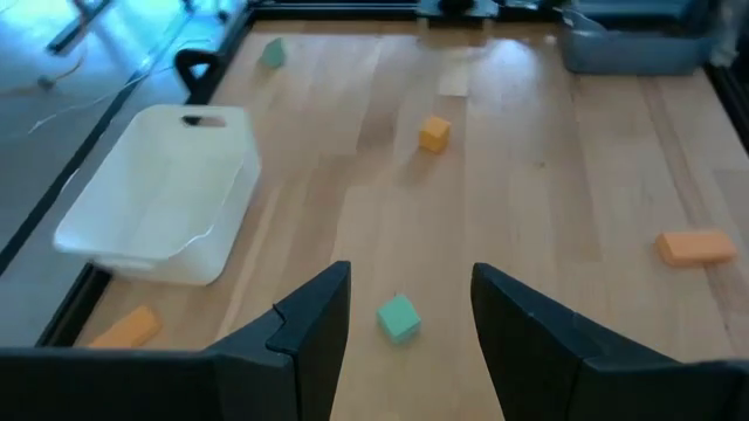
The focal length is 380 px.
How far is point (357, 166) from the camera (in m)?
0.488
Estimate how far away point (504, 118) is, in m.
0.514
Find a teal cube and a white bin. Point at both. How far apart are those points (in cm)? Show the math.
Teal cube: at (399, 317), depth ≈ 34.6 cm
White bin: at (152, 221), depth ≈ 46.0 cm
Difference in the image plane ≈ 30.7 cm
Depth difference = 46.0 - 34.6 = 11.4 cm
Total distance = √(difference in the image plane² + depth difference²) = √(30.7² + 11.4²) = 32.7 cm
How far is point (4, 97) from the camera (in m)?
2.282
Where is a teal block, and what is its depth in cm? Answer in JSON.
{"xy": [274, 52], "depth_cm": 61.7}
